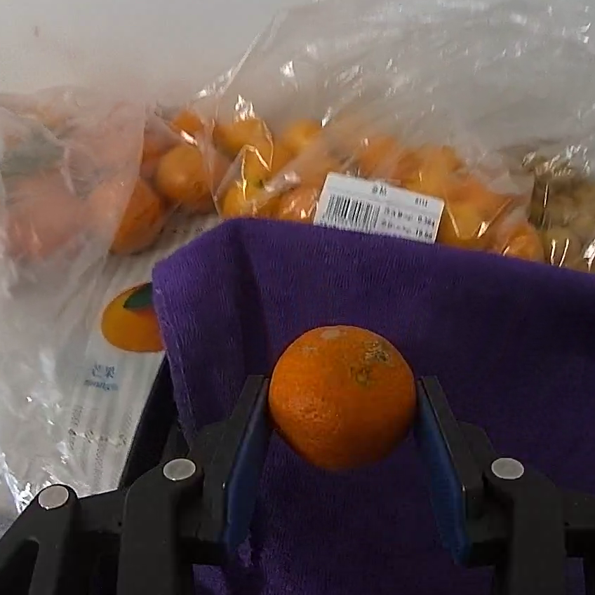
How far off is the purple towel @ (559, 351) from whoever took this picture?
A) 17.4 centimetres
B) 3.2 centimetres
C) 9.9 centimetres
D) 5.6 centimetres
A
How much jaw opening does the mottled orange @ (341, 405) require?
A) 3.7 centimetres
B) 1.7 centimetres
A
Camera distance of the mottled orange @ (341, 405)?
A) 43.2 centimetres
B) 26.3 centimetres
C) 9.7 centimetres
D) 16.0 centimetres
C
